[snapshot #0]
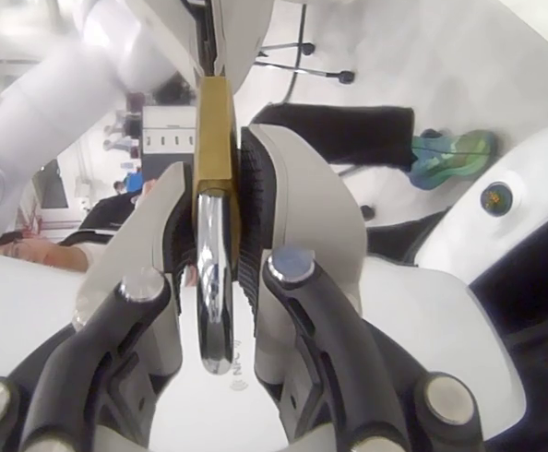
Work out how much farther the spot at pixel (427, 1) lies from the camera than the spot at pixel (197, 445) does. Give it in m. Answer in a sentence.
The camera's distance to the spot at pixel (427, 1) is greater than its distance to the spot at pixel (197, 445) by 0.994 m.
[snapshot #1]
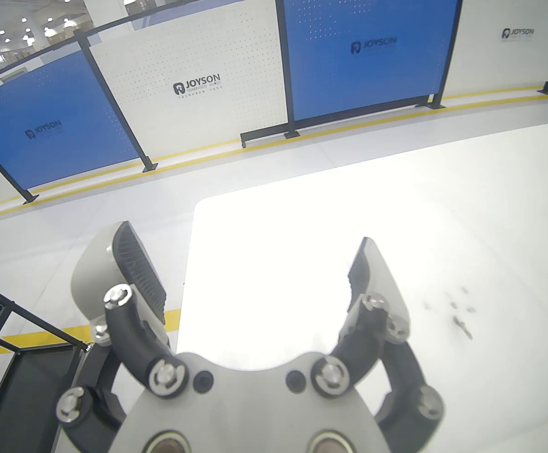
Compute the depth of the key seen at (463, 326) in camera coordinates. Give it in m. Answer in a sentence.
Looking through the camera, the key seen at (463, 326) is about 0.248 m away.
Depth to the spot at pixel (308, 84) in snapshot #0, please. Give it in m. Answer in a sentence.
The scene depth at the spot at pixel (308, 84) in snapshot #0 is 2.047 m.
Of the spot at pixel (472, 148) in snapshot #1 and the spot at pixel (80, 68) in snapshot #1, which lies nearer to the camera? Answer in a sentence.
Comparing how far the spot at pixel (472, 148) in snapshot #1 and the spot at pixel (80, 68) in snapshot #1 are from the camera, the nearer is the spot at pixel (472, 148) in snapshot #1.
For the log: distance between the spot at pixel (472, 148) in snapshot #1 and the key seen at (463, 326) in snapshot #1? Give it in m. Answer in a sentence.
The spot at pixel (472, 148) in snapshot #1 and the key seen at (463, 326) in snapshot #1 sit about 0.445 m from each other.
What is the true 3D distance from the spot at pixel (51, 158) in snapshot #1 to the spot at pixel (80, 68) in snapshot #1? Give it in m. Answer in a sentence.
Measured in 3D, the distance from the spot at pixel (51, 158) in snapshot #1 to the spot at pixel (80, 68) in snapshot #1 is 0.892 m.
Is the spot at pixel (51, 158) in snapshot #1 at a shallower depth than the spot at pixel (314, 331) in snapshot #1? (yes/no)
no
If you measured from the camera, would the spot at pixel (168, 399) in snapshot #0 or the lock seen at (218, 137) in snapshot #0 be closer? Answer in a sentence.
From the camera's viewpoint, the closer of the spot at pixel (168, 399) in snapshot #0 and the lock seen at (218, 137) in snapshot #0 is the lock seen at (218, 137) in snapshot #0.
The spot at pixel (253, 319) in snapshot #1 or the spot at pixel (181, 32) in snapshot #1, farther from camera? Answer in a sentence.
Measured from the camera, the farther of the spot at pixel (253, 319) in snapshot #1 and the spot at pixel (181, 32) in snapshot #1 is the spot at pixel (181, 32) in snapshot #1.
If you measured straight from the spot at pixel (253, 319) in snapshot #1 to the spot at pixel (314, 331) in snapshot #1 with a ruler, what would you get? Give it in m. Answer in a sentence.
As the crow flies, the spot at pixel (253, 319) in snapshot #1 to the spot at pixel (314, 331) in snapshot #1 is 0.078 m.
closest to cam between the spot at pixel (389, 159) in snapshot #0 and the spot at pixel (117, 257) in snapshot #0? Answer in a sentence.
In the comparison between the spot at pixel (389, 159) in snapshot #0 and the spot at pixel (117, 257) in snapshot #0, the closer to the camera is the spot at pixel (117, 257) in snapshot #0.
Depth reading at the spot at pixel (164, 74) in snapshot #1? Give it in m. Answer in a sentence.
The spot at pixel (164, 74) in snapshot #1 has a depth from the camera of 1.544 m.
